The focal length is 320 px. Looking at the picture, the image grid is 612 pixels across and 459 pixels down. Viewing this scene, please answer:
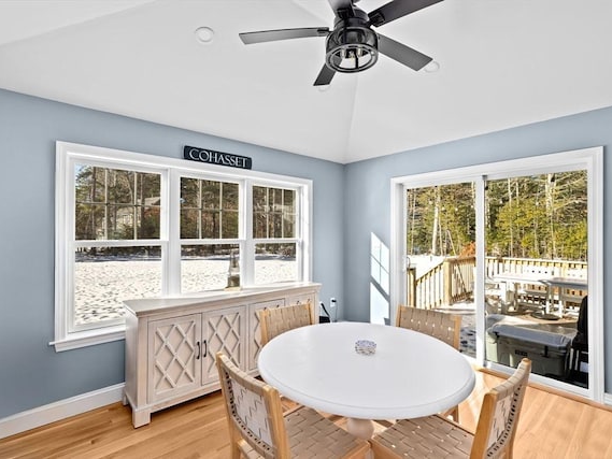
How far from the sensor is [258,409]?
1.25m

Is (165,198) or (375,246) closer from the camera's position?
(165,198)

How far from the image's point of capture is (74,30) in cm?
211

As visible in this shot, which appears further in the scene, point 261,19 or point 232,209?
point 232,209

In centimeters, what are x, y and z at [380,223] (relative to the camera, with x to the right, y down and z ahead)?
(99, -9, 426)

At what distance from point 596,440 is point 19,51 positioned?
4725mm

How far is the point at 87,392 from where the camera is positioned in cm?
259

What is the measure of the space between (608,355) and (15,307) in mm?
4620

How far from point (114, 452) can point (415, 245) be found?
139 inches

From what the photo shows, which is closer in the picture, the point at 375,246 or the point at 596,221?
the point at 596,221

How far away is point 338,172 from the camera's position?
4.64 metres

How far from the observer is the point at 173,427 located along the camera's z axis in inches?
94.2

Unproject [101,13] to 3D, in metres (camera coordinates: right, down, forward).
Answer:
(-1.18, -1.25, 1.85)

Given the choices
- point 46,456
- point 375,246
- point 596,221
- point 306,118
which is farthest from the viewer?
point 375,246

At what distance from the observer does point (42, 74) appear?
225 centimetres

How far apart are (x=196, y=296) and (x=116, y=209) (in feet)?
3.41

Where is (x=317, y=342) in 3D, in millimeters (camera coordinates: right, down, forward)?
(73, 696, 1969)

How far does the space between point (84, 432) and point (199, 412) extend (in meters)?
0.79

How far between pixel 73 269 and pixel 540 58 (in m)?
4.01

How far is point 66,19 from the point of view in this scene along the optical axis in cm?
183

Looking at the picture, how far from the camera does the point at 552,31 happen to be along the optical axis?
2.24 metres

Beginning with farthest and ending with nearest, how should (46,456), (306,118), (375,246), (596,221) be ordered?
(375,246) → (306,118) → (596,221) → (46,456)

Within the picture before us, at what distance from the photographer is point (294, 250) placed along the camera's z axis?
167 inches
